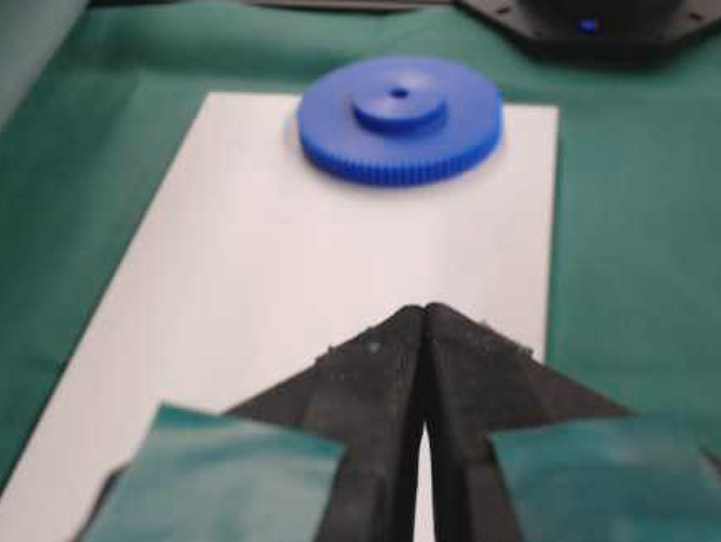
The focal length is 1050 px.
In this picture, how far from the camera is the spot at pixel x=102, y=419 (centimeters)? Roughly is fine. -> around 49cm
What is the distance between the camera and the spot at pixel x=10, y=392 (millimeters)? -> around 509mm
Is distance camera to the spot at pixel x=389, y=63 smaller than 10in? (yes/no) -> no
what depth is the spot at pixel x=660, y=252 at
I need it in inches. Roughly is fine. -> around 22in
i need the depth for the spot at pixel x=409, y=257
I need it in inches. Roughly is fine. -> around 22in
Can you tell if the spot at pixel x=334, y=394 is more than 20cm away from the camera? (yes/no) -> no
